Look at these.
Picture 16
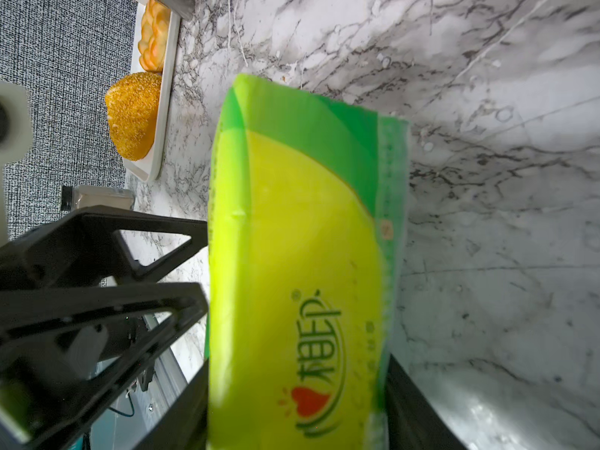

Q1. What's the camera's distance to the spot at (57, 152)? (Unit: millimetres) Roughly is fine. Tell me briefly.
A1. From the lens, the spot at (57, 152) is about 549mm away.

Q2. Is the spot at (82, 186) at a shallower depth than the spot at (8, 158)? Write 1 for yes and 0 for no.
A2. 0

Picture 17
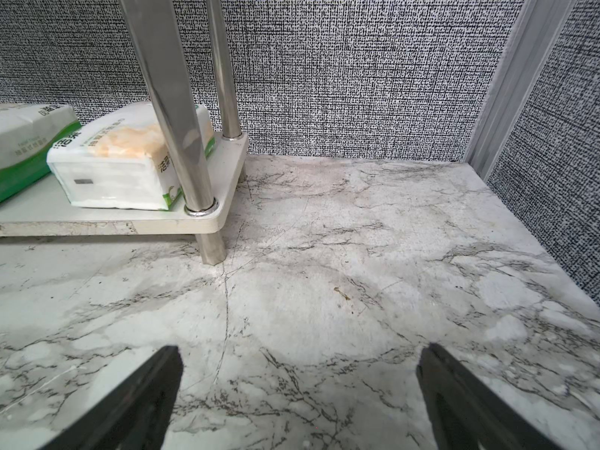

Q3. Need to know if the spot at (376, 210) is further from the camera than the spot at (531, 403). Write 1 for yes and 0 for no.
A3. 1

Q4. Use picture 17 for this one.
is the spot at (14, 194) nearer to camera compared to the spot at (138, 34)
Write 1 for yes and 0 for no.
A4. 0

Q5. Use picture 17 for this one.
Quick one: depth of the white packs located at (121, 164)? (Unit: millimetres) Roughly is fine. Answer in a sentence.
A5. The camera is separated from the white packs located at (121, 164) by 200mm.

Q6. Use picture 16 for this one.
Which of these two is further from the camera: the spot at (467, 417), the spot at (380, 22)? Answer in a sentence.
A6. Of the spot at (467, 417) and the spot at (380, 22), the one farther from the camera is the spot at (380, 22).

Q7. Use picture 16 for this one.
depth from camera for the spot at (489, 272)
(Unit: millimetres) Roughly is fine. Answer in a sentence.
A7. The range from the camera to the spot at (489, 272) is 102mm.

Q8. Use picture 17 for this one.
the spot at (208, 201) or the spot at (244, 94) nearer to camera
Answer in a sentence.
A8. Weighing the spot at (208, 201) against the spot at (244, 94) for camera distance, the nearer is the spot at (208, 201).

